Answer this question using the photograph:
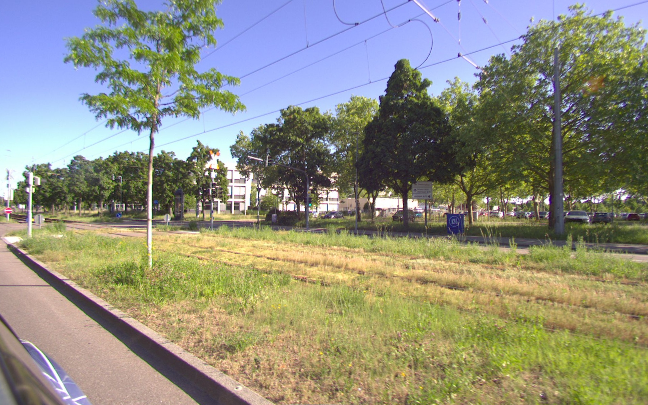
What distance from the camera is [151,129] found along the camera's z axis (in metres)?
6.54

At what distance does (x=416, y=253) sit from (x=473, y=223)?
2168 centimetres

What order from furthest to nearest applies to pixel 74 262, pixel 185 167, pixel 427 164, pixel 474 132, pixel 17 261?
pixel 185 167 → pixel 427 164 → pixel 474 132 → pixel 17 261 → pixel 74 262

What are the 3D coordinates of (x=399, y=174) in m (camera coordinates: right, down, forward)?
(6.21, -2.00, 25.96)

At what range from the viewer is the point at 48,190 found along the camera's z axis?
65.0m

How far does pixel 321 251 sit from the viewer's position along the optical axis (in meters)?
11.2

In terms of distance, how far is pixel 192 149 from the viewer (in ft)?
173

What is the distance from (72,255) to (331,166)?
3109cm

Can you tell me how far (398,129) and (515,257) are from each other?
20.0 metres

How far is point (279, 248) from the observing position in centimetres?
1151

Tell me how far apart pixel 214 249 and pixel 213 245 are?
5.07ft

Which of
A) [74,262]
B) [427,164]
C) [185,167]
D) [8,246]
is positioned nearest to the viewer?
[74,262]

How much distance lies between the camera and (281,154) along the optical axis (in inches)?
1655

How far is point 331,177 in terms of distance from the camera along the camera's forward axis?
45000 millimetres

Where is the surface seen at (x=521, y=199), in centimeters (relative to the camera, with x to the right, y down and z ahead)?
(4393, -39, 7304)

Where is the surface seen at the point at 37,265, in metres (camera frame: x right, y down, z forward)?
(-6.89, 1.54, 8.26)

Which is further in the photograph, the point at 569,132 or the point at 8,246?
the point at 569,132

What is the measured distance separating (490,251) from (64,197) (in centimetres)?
6869

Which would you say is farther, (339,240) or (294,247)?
(339,240)

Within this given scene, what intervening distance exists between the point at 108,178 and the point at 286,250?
143 feet

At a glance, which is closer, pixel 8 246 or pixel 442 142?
pixel 8 246

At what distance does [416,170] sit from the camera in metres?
25.9

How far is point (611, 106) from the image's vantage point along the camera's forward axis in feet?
62.3
